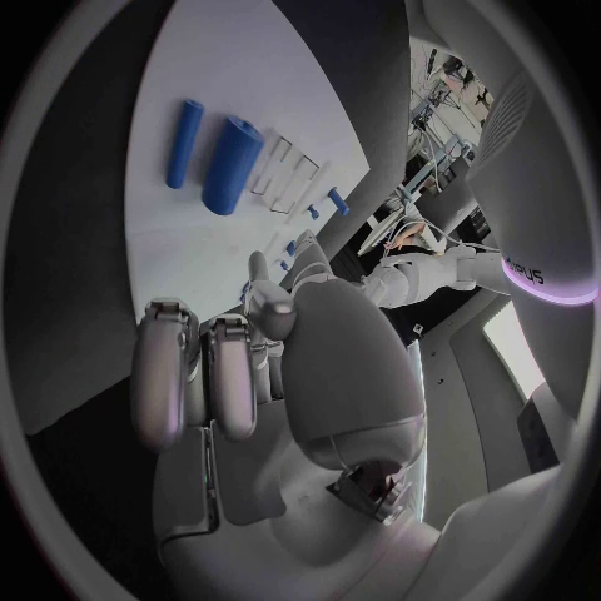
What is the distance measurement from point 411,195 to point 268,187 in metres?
1.399

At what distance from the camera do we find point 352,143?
0.687ft

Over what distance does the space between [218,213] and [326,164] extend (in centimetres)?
17.3

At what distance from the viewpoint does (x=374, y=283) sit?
0.381 metres

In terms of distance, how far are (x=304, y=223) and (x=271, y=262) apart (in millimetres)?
96

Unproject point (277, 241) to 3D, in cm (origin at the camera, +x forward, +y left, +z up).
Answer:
(29.9, 3.3, 8.4)

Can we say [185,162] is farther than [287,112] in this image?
No

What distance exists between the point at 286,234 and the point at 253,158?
7.62 inches

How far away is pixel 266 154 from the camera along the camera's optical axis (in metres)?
0.137

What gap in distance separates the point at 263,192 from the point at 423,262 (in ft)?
1.399

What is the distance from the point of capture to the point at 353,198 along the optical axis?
40.3 centimetres

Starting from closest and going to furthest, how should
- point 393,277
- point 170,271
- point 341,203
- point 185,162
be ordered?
point 185,162, point 170,271, point 341,203, point 393,277

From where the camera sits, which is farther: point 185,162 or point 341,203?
point 341,203

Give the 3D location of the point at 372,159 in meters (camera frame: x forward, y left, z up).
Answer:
(0.295, -0.165, 0.240)

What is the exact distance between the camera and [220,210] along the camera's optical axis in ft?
0.417

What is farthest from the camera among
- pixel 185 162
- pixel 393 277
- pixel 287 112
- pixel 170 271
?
pixel 393 277

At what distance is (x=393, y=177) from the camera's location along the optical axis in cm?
46.6

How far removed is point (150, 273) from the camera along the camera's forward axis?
0.471 ft

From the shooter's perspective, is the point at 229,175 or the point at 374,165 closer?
the point at 229,175

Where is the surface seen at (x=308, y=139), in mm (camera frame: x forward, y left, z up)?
(161, -15, 147)

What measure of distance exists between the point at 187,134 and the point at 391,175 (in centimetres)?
58.0

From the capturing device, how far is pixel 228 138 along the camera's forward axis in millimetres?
93

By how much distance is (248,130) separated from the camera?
0.096 metres
